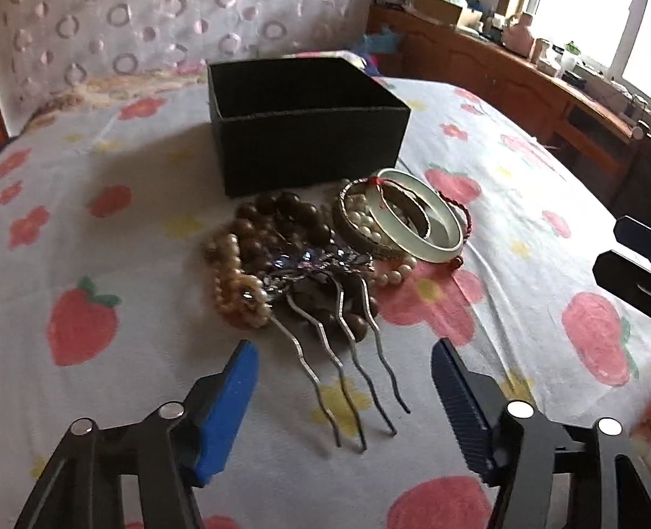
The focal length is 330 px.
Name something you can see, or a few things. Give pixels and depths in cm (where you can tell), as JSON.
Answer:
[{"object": "black box", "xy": [303, 121], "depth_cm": 18.2}, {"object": "hair comb", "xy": [309, 263], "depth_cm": 15.8}, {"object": "pale jade bangle", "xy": [421, 218]}, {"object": "pearl strand", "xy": [233, 282]}]

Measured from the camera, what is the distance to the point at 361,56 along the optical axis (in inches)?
49.21

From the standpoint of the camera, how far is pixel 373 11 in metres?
1.704

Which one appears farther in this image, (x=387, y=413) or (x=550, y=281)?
(x=550, y=281)

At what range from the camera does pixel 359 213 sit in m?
0.177

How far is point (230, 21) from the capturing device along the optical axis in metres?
1.502

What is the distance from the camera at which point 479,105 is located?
399mm

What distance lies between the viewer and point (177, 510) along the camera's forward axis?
0.043 meters

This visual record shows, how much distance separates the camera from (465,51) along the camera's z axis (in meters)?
1.252

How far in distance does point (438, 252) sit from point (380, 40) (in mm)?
1864

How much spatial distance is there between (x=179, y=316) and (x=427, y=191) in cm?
17.4

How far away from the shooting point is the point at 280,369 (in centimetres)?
14.1

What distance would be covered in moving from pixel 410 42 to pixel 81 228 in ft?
6.453

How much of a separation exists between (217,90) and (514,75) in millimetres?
1389

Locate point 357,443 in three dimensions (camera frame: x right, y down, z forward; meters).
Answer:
(0.012, 0.074, 0.123)

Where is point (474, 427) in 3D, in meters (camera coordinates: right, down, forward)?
(0.037, 0.042, 0.070)

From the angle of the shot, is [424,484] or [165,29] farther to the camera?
[165,29]

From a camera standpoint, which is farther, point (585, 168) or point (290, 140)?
point (585, 168)
